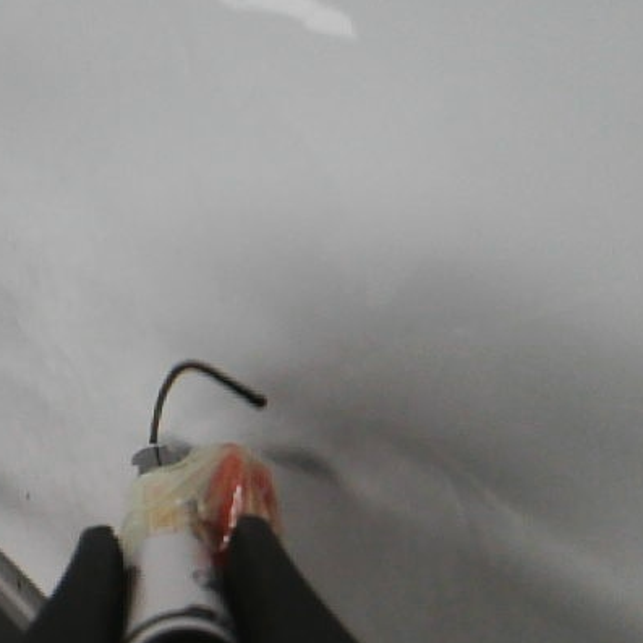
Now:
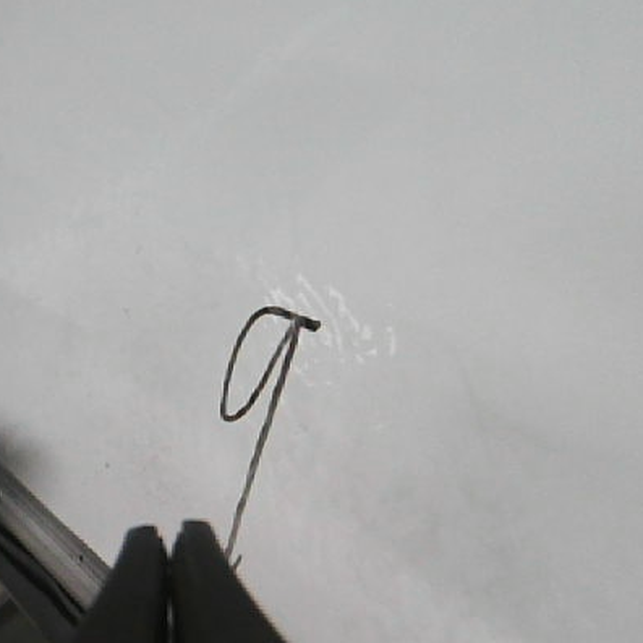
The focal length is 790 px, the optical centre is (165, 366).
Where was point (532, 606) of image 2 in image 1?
out of view
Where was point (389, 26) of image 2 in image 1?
out of view
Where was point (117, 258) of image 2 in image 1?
out of view
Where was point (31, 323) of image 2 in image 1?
out of view
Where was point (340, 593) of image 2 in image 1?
out of view
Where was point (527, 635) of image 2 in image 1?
out of view
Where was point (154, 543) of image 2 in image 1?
on the gripper
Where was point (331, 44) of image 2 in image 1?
out of view
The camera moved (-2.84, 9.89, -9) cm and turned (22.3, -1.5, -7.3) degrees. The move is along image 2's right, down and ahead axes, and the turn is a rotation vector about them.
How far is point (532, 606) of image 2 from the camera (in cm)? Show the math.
In image 1: out of view, so can't triangulate
Estimated depth ≈ 21.4 cm
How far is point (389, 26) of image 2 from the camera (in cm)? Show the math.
In image 1: out of view, so can't triangulate
Estimated depth ≈ 25.7 cm
